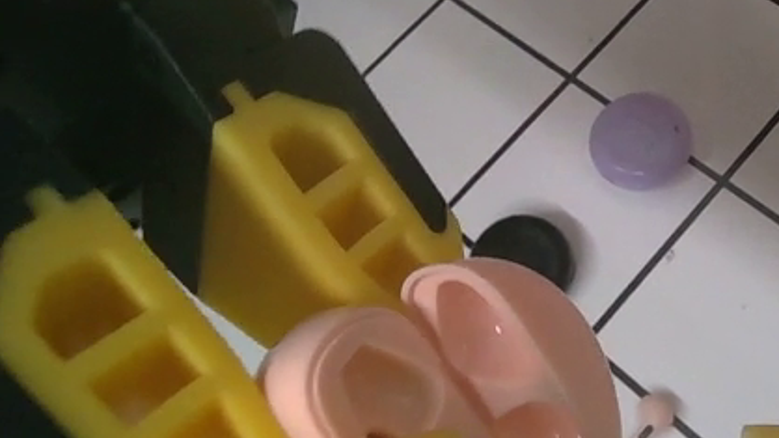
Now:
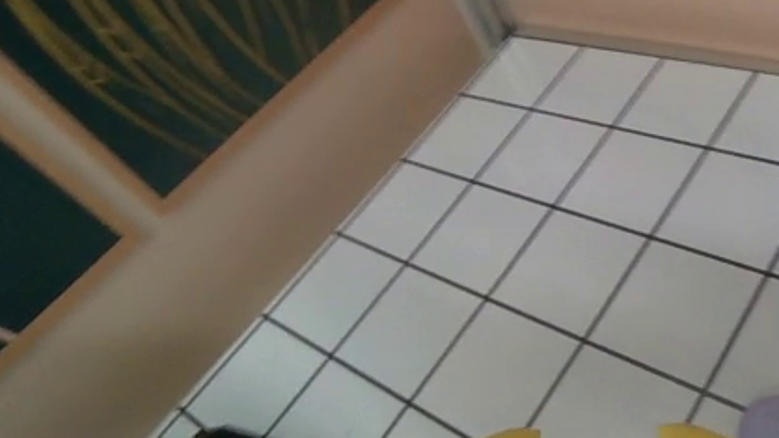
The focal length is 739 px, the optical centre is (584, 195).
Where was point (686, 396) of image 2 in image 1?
[551, 78]
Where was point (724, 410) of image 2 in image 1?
[586, 100]
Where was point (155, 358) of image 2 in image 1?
out of view
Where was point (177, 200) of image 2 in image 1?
out of view
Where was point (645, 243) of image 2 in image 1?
out of view
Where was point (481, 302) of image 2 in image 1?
out of view
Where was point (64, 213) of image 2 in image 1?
out of view
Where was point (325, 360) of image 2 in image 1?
out of view
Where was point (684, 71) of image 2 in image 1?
out of view
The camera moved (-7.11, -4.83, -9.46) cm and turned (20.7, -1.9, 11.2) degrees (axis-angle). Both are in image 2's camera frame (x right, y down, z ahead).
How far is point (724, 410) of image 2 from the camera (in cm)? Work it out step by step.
Same point in image 1: (586, 100)
Lens distortion: small
With the camera's turn undone = (586, 100) rotated by (-20.7, 1.9, -11.2) degrees = (619, 368)
Shift in x = 619 - 724 = -105 px
Pixels from centre = 619 - 584 = 35 px
Depth = (focal length * move right - pixels from centre * move ahead) / shift = (739 * (-7.11) - 35 * (-9.46)) / (-105) = (-5254.29 - (-331.1)) / (-105) = -4923.19 / (-105) = 46.9 cm
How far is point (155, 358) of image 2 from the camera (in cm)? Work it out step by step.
Same point in image 1: out of view, so can't triangulate
Depth ~ 66.0 cm
